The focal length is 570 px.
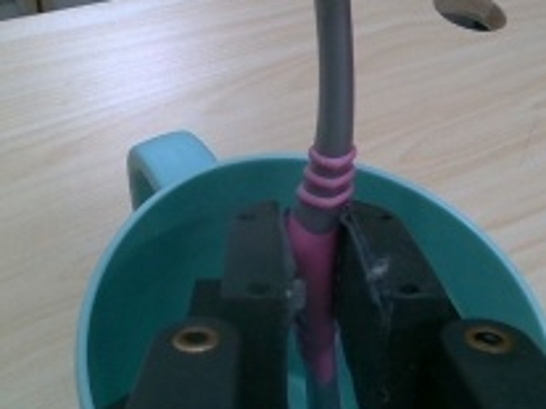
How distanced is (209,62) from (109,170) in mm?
93

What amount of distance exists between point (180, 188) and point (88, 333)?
0.036 metres

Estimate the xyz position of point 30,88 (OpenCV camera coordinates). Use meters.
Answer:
(-0.120, -0.057, 0.278)

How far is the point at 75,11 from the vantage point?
32.5cm

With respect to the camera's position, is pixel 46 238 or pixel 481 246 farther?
pixel 46 238

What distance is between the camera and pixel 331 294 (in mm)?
98

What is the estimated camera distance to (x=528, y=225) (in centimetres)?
26.5

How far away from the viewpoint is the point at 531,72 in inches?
13.61

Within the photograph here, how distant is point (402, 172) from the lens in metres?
0.276

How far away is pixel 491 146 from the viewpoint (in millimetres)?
297

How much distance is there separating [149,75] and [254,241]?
0.748ft

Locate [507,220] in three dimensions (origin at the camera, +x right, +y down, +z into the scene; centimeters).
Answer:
(10.7, 0.7, 26.5)

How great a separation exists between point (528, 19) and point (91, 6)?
282mm

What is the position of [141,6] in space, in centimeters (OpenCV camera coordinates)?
(-7.8, -11.7, 33.6)

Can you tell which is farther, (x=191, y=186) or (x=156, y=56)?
(x=156, y=56)

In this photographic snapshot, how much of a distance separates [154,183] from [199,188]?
1.8 cm

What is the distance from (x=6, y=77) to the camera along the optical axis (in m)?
0.282

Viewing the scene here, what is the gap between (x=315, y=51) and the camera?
33.1cm

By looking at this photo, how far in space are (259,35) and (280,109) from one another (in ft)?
0.211

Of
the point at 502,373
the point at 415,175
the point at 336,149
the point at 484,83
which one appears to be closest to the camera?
the point at 502,373

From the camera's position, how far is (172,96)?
28.9 cm

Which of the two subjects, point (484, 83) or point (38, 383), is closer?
point (38, 383)

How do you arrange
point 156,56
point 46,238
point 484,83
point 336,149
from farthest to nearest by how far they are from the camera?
point 484,83 → point 156,56 → point 46,238 → point 336,149
